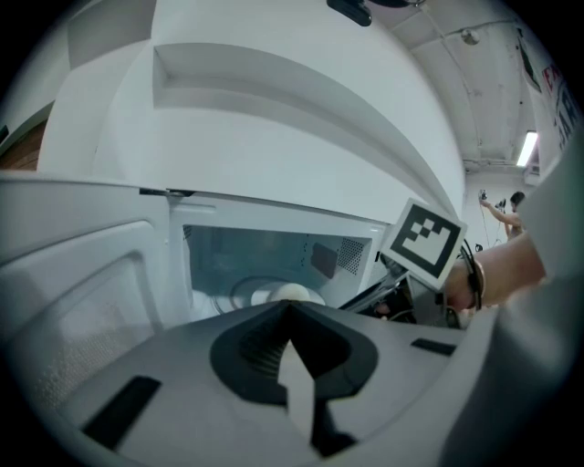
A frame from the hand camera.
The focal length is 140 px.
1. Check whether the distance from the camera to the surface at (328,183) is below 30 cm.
no
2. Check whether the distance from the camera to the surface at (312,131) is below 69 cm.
yes
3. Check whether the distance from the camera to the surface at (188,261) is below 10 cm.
no
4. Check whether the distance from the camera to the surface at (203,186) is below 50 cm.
yes
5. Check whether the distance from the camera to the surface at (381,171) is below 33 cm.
no
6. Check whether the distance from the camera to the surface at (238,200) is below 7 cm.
no
